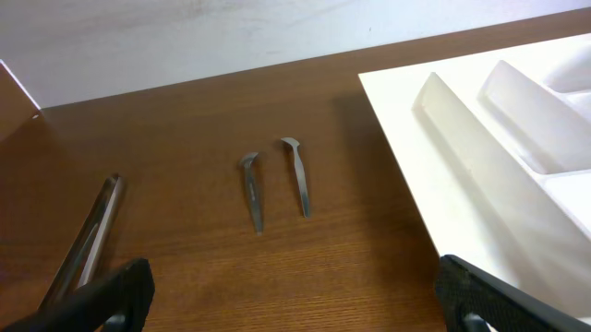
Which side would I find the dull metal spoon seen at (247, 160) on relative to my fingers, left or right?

left

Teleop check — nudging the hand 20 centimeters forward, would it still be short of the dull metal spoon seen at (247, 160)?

yes

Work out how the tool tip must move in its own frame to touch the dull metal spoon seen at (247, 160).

left by 6.2 centimeters, down by 8.6 centimeters, forward by 26.8 centimeters

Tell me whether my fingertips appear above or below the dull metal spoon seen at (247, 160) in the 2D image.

below

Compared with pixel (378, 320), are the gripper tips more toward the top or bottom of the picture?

top

